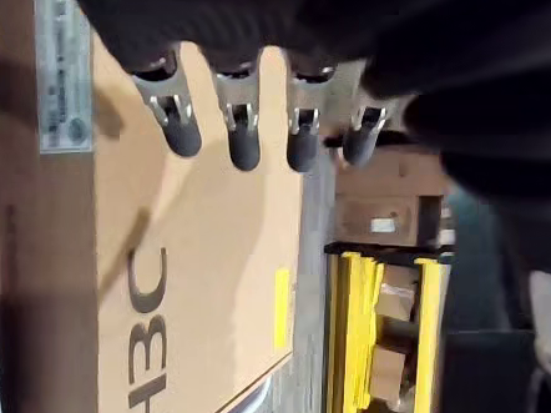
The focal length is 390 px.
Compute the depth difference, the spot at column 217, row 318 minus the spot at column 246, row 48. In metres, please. 0.234
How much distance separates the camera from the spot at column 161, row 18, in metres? 0.077
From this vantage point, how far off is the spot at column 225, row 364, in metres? 0.335
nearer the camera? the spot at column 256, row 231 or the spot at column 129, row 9 spot at column 129, row 9
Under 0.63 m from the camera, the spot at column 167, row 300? yes
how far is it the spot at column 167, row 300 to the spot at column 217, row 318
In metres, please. 0.068
